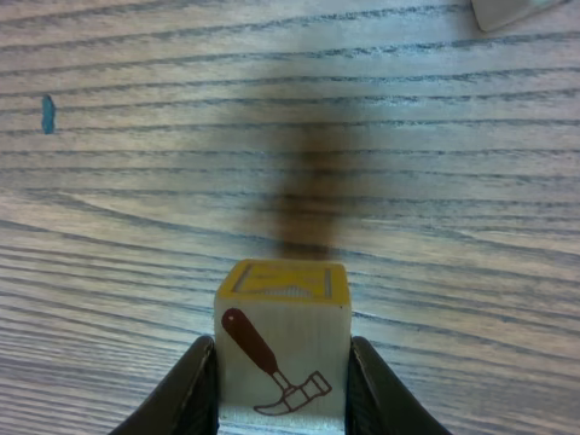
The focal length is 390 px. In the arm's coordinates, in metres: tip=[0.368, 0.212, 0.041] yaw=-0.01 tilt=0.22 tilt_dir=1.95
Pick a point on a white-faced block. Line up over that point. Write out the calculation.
White-faced block: at (282, 302)
Going straight down, the gripper lands at: (279, 359)
Error right in the picture ≈ 0.001 m
Error up in the picture ≈ 0.019 m
Picture right, in the arm's axes = (cos(yaw), sin(yaw)) = (cos(-0.01), sin(-0.01)) = (1.000, -0.010)
Picture up, in the arm's axes = (-sin(yaw), cos(yaw)) = (0.010, 1.000)
Move = error right × picture right + error up × picture up = 0.001 × (1.000, -0.010) + 0.019 × (0.010, 1.000) = (0.001, 0.019) m
New position = tip + move = (0.368, 0.212) + (0.001, 0.019) = (0.369, 0.231) m
Length of the move = √(0.001² + 0.019²) = 0.019 m
Lined up before the move (within 0.02 m)? 0.019 < 0.02, so yes
